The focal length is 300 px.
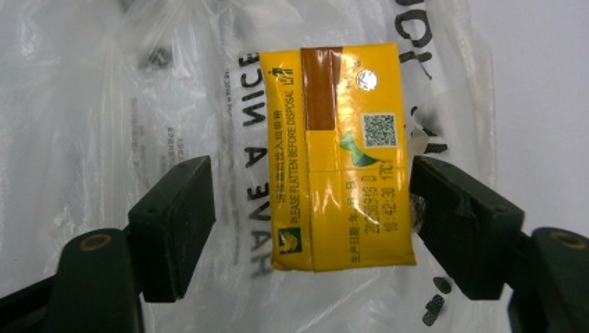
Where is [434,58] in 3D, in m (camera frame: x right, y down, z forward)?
(0.088, -0.068, 0.190)

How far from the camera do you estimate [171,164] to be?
0.593 feet

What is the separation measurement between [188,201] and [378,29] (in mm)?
173

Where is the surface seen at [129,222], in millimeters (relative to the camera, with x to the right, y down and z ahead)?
(-36, 12, 66)

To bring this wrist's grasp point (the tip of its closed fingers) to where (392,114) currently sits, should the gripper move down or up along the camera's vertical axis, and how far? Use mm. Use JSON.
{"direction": "up", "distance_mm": 21}

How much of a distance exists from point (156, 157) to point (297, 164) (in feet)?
0.420

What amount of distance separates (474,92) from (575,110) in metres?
0.072

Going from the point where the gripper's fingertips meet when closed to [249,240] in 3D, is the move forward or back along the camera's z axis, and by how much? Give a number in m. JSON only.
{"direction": "forward", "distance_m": 0.069}

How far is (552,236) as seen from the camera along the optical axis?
64 mm

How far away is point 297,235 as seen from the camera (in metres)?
0.082

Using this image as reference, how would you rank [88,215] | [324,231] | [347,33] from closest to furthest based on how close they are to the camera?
1. [324,231]
2. [88,215]
3. [347,33]

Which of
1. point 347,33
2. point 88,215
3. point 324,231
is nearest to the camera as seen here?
point 324,231

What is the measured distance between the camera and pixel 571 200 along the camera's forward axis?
0.193 meters

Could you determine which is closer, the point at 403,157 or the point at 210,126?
the point at 403,157

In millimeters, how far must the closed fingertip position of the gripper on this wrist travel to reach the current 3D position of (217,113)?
102

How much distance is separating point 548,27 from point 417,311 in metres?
0.208

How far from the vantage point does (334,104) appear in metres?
0.083

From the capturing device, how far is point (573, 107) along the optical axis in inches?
7.85

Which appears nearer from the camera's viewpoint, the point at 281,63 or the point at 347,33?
the point at 281,63

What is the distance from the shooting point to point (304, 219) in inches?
3.22

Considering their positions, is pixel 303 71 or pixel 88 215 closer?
pixel 303 71

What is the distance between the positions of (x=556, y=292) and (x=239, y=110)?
0.168m

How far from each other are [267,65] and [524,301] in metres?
0.083

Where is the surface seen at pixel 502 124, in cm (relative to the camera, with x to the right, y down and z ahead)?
(13.6, -2.7, 19.5)

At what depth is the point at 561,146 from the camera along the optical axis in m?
0.196

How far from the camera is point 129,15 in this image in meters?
0.178

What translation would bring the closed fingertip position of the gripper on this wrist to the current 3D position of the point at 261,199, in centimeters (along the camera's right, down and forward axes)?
(-2.8, 1.4, 7.2)
